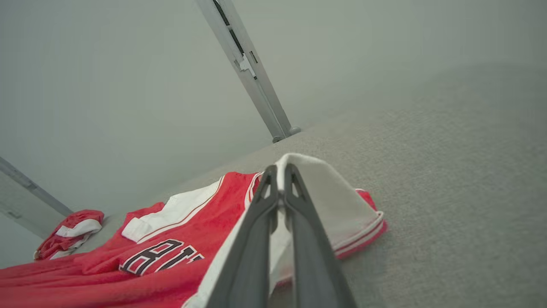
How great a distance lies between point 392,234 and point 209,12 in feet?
1.999

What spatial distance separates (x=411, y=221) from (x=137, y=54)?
2.344ft

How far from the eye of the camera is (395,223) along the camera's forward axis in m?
0.182

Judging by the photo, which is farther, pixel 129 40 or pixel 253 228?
pixel 129 40

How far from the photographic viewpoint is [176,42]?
56.0cm

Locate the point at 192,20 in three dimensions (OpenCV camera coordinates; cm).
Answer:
(-20.9, -34.2, 53.1)

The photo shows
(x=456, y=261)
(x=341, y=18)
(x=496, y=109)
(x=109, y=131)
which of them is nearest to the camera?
(x=456, y=261)

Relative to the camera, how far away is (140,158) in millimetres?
755

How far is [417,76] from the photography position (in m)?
0.608

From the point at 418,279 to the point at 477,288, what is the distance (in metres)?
0.033

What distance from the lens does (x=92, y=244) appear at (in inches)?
16.41

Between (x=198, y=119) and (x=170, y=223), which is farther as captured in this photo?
(x=198, y=119)

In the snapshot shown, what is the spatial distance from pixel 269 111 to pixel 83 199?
876mm

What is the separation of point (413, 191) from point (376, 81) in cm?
51.9

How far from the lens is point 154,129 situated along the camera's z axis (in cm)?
69.6

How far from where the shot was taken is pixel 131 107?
65.4cm

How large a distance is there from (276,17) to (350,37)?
0.202 meters

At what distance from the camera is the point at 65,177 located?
799 millimetres

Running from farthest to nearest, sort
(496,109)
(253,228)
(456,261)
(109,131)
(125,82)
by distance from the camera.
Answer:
(109,131) → (125,82) → (496,109) → (456,261) → (253,228)

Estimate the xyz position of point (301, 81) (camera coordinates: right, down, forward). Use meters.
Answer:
(0.085, -0.212, 0.624)

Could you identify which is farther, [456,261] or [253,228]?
[456,261]

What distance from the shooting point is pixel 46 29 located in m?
0.529

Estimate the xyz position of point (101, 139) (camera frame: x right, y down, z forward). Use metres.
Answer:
(-0.595, -0.048, 0.713)
